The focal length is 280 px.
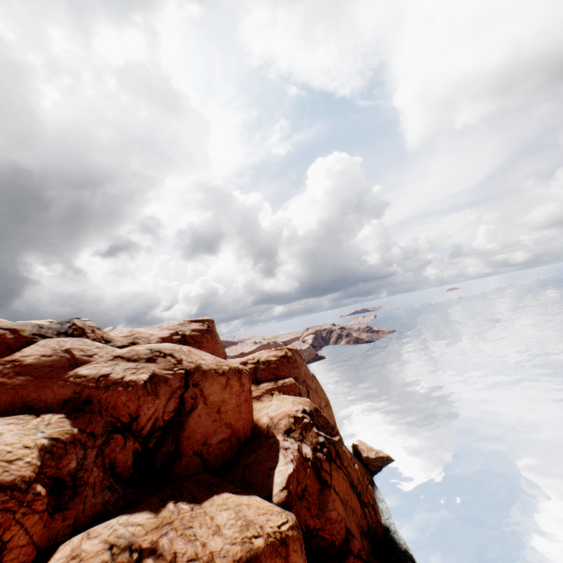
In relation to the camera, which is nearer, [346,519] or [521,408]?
[346,519]

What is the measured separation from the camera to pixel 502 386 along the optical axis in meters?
60.3

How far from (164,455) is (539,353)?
92990mm

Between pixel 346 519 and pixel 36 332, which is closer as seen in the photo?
pixel 346 519

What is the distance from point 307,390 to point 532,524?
31.2 metres

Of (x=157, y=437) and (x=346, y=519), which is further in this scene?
(x=346, y=519)

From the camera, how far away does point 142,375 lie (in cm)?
2395

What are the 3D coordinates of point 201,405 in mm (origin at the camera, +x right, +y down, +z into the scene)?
(-7734, 11960, 27047)

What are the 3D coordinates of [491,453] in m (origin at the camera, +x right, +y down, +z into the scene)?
(30.26, 24.80, 40.59)

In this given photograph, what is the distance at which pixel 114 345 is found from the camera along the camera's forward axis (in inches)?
1155

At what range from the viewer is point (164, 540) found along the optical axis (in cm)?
1516

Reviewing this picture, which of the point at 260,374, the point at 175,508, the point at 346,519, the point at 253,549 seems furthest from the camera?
the point at 260,374

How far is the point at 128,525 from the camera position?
50.9ft

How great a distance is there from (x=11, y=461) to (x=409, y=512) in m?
39.6

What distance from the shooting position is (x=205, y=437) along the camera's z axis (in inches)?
1044

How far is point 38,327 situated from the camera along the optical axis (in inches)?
1052

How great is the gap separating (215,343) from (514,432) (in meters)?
48.3

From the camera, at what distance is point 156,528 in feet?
51.7

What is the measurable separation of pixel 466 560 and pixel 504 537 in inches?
198

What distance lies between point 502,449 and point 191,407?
1763 inches

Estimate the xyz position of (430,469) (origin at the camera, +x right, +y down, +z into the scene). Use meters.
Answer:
(21.30, 26.83, 40.22)

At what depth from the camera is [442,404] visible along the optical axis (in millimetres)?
58844

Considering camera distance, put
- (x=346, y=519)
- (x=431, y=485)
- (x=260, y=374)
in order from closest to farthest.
1. (x=346, y=519)
2. (x=431, y=485)
3. (x=260, y=374)
